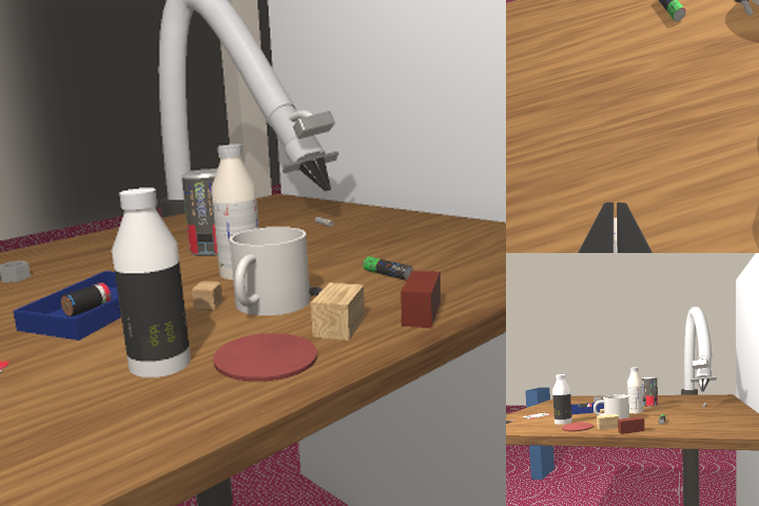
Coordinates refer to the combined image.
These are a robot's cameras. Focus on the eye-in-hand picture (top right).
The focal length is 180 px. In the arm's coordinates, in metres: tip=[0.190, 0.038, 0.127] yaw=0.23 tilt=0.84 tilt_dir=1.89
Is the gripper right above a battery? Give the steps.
Battery: pixel (670, 3)
Where the gripper would land if lowered vertically: (623, 213)
Offset right in the image ≈ 0.075 m
Offset up in the image ≈ 0.262 m
Image right, in the arm's axes = (cos(yaw), sin(yaw)) = (cos(0.23), sin(0.23)) = (0.974, 0.228)
Image up, in the arm's axes = (-sin(yaw), cos(yaw)) = (-0.228, 0.974)
Move = offset right × image right + offset up × image up = 0.075 × (0.974, 0.228) + 0.262 × (-0.228, 0.974) = (0.013, 0.272) m
Goal = tip + move = (0.190, 0.038) + (0.013, 0.272) = (0.203, 0.310) m
Length of the move = √(0.013² + 0.272²) = 0.272 m
Lined up (within 0.02 m)? 0.272 ≥ 0.02, so no
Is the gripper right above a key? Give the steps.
Key: pixel (744, 2)
Where the gripper would land if lowered vertically: (623, 213)
Offset right in the image ≈ 0.178 m
Offset up in the image ≈ 0.268 m
Image right, in the arm's axes = (cos(yaw), sin(yaw)) = (cos(0.23), sin(0.23)) = (0.974, 0.228)
Image up, in the arm's axes = (-sin(yaw), cos(yaw)) = (-0.228, 0.974)
Move = offset right × image right + offset up × image up = 0.178 × (0.974, 0.228) + 0.268 × (-0.228, 0.974) = (0.112, 0.302) m
Goal = tip + move = (0.190, 0.038) + (0.112, 0.302) = (0.302, 0.340) m
Length of the move = √(0.112² + 0.302²) = 0.322 m
Lined up (within 0.02 m)? 0.322 ≥ 0.02, so no
